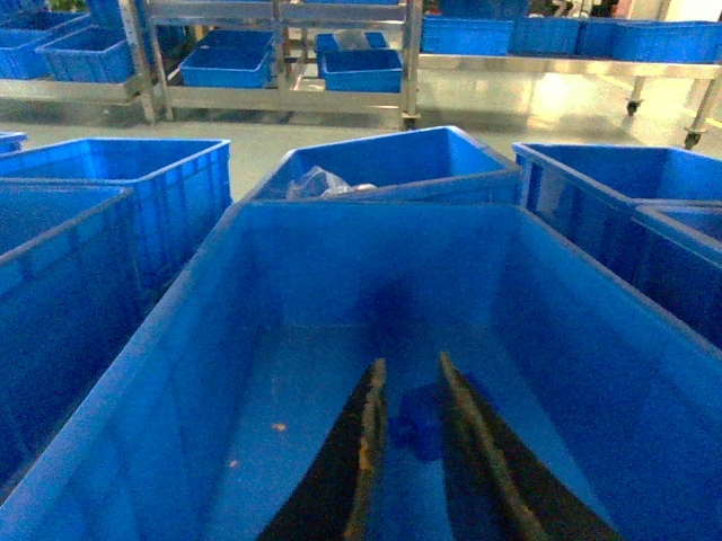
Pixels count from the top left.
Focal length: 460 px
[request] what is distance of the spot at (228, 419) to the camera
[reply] Depth: 39.1 cm.
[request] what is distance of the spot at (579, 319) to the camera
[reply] Depth: 37.4 cm.
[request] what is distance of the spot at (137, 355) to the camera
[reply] Depth: 23.9 cm.
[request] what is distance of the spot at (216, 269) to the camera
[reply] Depth: 37.7 cm.
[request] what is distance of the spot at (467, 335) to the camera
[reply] Depth: 55.6 cm.
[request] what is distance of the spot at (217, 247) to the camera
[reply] Depth: 38.7 cm.
